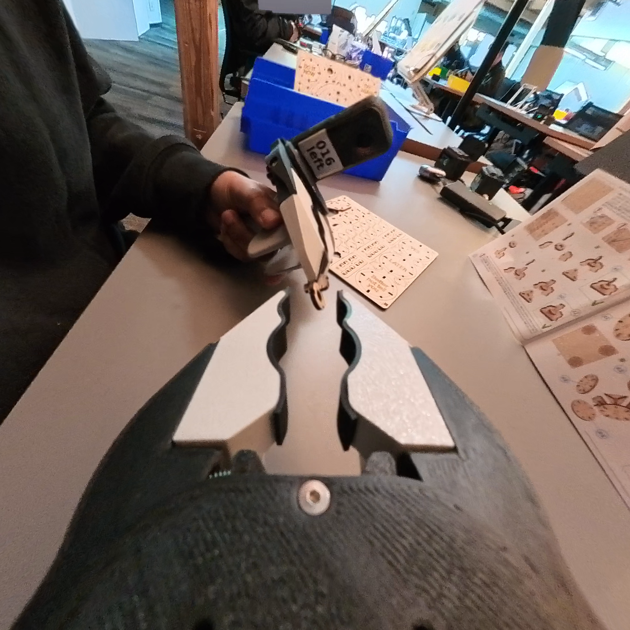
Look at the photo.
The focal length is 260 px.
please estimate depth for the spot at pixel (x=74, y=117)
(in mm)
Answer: 218 millimetres
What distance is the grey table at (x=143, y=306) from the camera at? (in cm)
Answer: 22.0 centimetres
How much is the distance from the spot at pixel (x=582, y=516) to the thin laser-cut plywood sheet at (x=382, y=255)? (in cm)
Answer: 30.4 centimetres
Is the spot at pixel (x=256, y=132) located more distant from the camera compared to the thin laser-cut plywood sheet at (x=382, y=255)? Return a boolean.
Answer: true
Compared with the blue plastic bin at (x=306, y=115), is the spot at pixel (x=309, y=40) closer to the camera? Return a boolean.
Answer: false
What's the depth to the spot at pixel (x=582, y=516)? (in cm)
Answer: 20.0 centimetres
